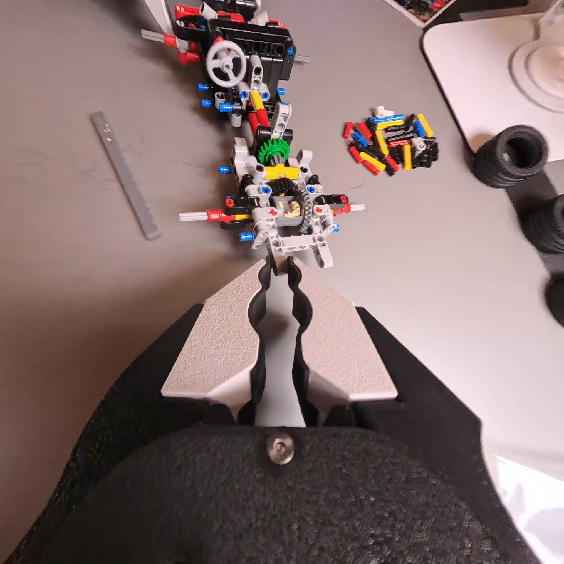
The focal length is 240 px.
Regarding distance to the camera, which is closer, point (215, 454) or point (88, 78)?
point (215, 454)

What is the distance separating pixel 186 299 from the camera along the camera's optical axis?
16.8cm

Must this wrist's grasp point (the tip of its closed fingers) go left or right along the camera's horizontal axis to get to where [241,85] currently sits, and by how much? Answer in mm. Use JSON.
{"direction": "left", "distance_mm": 28}

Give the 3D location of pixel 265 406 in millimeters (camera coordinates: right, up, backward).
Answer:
(-11, -82, -156)

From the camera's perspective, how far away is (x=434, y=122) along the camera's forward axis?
0.215m

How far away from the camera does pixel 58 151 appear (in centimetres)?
18.7

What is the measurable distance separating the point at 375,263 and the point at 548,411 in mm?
154

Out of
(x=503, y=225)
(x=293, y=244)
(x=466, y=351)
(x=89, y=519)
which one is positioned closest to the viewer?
(x=89, y=519)

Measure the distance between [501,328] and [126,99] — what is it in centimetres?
35.2

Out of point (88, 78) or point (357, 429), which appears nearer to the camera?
point (357, 429)

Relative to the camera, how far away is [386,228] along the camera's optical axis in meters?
0.189

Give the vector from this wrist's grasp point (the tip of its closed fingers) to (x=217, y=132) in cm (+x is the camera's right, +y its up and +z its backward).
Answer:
(-5.5, 11.2, -4.7)

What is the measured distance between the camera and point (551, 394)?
6.56 inches

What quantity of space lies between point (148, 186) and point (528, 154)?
30.5 centimetres

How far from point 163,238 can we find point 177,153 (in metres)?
0.074

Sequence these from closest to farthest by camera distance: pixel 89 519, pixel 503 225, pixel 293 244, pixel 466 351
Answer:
pixel 89 519 → pixel 293 244 → pixel 466 351 → pixel 503 225

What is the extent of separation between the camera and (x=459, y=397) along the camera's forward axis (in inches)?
6.41

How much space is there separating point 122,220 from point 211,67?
0.121 meters

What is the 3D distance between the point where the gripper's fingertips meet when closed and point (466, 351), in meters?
0.149

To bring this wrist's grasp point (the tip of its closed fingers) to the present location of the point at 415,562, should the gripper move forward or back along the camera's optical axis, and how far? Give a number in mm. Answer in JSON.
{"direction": "back", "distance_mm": 116}

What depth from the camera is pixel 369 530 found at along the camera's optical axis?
39 millimetres

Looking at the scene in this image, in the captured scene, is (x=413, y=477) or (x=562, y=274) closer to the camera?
(x=413, y=477)

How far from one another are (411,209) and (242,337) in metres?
0.182

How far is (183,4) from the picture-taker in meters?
0.230

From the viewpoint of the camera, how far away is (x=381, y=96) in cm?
21.8

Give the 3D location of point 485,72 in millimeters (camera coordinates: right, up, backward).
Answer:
(196, 201, -227)

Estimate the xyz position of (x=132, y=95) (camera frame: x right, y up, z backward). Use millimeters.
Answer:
(-128, 159, -202)
